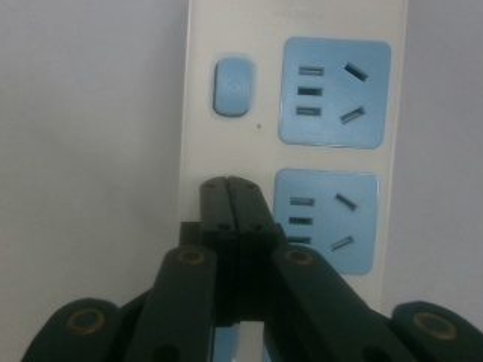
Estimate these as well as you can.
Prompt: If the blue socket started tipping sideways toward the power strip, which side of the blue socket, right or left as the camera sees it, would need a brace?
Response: left

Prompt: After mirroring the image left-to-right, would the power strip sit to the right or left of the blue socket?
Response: right

